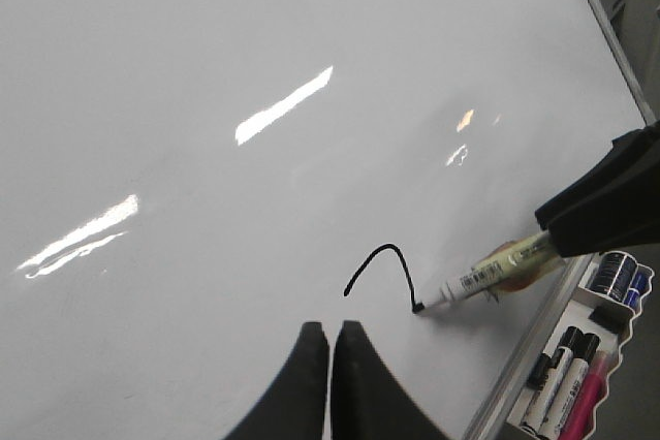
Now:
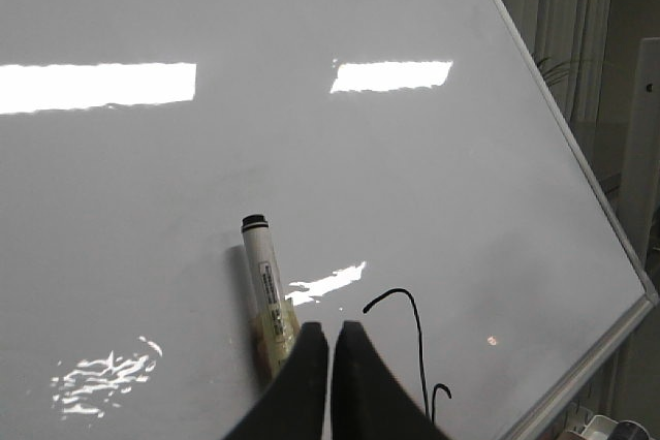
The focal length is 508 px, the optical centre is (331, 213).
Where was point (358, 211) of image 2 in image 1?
[315, 157]
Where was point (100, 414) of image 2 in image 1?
out of view
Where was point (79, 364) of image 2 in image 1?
out of view
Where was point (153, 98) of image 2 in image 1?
out of view
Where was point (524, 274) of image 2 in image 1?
[520, 159]
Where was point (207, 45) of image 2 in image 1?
out of view
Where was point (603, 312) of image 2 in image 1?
hidden
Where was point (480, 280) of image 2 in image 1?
[473, 189]
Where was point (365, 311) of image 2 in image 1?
[343, 290]
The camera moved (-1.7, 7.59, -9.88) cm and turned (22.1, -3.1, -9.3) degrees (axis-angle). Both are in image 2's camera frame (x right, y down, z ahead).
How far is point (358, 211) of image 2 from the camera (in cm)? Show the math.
In image 1: (315, 157)
Lens distortion: small
Without the rotation = (315, 157) rotated by (-22.1, 3.1, 9.3) degrees = (336, 356)
Shift in y = 356 − 211 = 145 px
Pixels from centre = 356 − 213 = 143 px
Depth = (focal length × move down − pixels from centre × move ahead) / shift = (508 × 7.59 − 143 × (-9.88)) / 145 = (3855.72 − (-1412.84)) / 145 = 5268.56 / 145 = 36.3 cm
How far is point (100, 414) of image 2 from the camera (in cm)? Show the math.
In image 1: out of view, so can't triangulate
Estimated depth ≈ 22.3 cm
